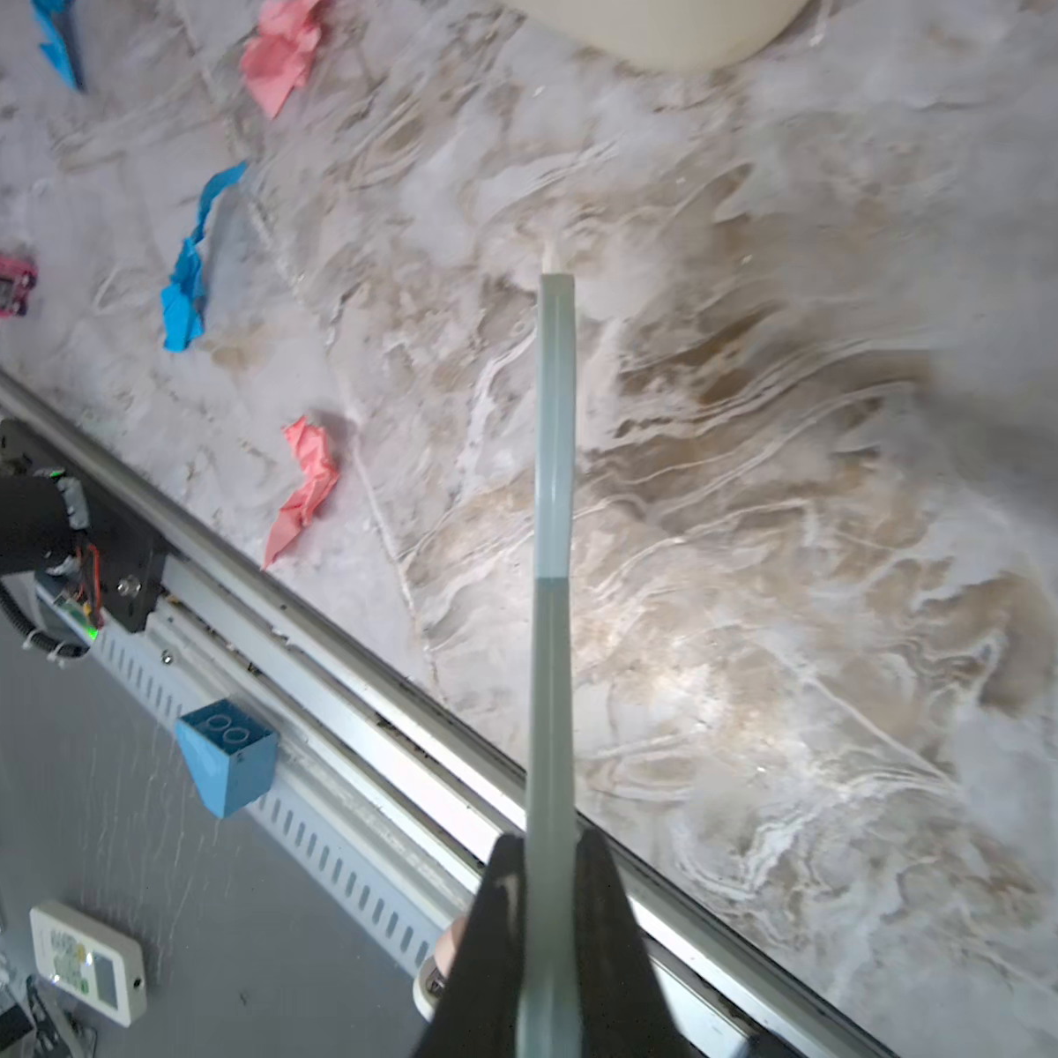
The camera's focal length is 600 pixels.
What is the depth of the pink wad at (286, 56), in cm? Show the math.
True size ~ 3.2 cm
Edge pixels: (248, 42), (311, 65)
Size in pixels = sqrt((311 - 248)**2 + (65 - 42)**2) = 67 px
Distance = focal length * true size / size in pixels = 600 * 3.2 / 67 = 28.7 cm
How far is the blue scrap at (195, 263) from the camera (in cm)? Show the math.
True size ~ 10.1 cm
Edge pixels: (173, 351), (218, 174)
Size in pixels = sqrt((218 - 173)**2 + (351 - 174)**2) = 183 px
Distance = focal length * true size / size in pixels = 600 * 10.1 / 183 = 33.1 cm
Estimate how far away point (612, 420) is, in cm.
25.3
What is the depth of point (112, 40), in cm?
37.3
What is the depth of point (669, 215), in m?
0.23
